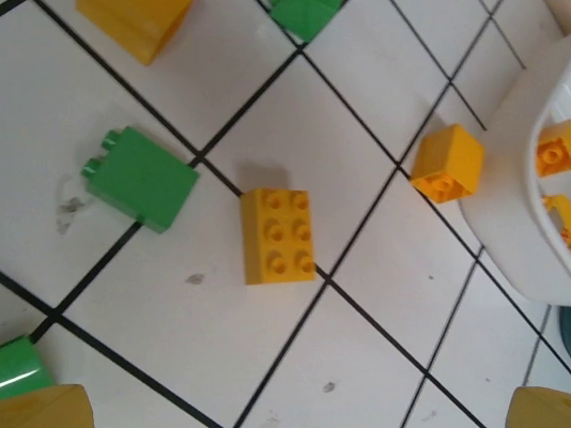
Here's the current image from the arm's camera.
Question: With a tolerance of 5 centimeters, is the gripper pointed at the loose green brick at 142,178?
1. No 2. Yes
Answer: 1.

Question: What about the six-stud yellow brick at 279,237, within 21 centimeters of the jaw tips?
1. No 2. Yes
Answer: 2.

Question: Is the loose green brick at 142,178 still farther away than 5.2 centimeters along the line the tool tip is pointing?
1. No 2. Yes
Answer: 2.

